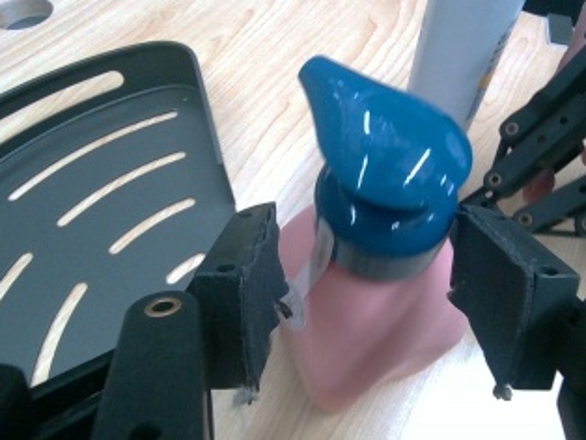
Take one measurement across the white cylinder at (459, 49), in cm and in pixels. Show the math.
Actual span ≈ 3.3 cm
Opposite edges: (420, 32), (493, 65)
Apparent span = √((493 − 420)² + (65 − 32)²) = 80 px
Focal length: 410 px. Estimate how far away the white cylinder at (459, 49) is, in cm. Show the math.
Distance from the camera = focal length × actual span / apparent span = 410 × 3.3 / 80 = 16.9 cm
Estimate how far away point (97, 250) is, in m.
0.233
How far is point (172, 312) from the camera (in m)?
0.067
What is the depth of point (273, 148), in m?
0.281
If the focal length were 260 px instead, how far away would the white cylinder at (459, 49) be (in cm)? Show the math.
Distance from the camera = focal length × actual span / apparent span = 260 × 3.3 / 80 = 10.7 cm
